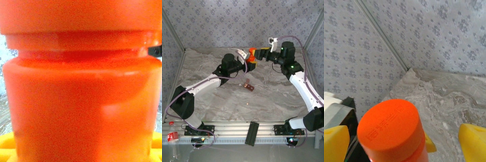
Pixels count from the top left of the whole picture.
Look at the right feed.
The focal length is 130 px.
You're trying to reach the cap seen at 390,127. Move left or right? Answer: left
